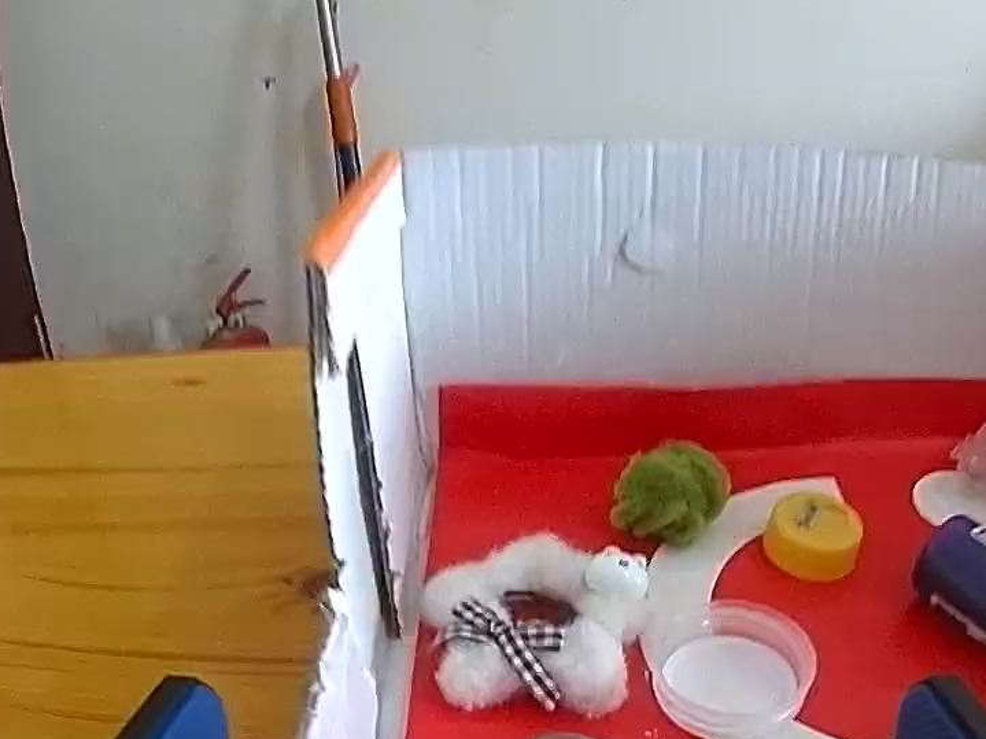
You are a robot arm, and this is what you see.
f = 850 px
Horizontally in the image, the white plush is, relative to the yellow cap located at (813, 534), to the left.
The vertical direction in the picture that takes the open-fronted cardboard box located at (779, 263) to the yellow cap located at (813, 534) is down.
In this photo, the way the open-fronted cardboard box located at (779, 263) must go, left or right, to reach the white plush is left.
